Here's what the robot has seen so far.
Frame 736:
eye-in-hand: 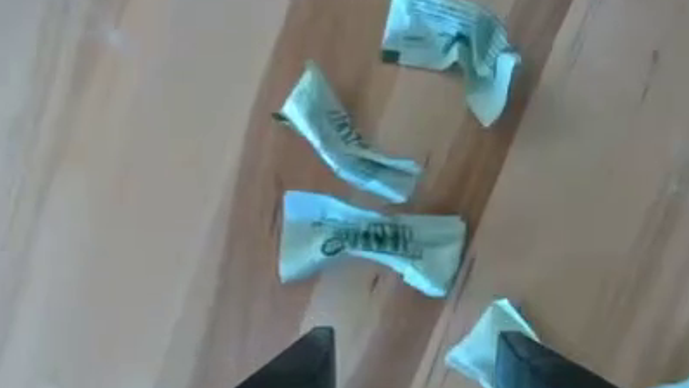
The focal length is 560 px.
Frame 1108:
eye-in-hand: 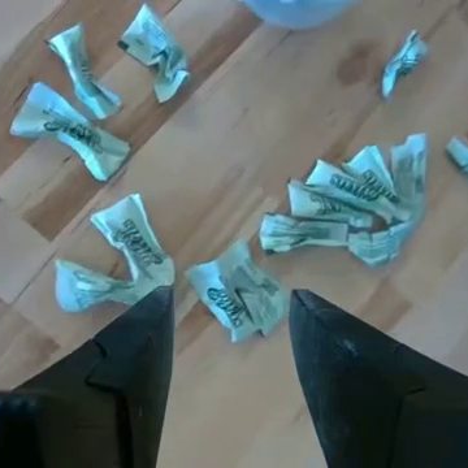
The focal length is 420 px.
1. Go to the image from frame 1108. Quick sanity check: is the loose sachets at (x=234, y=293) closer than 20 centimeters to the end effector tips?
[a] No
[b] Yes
b
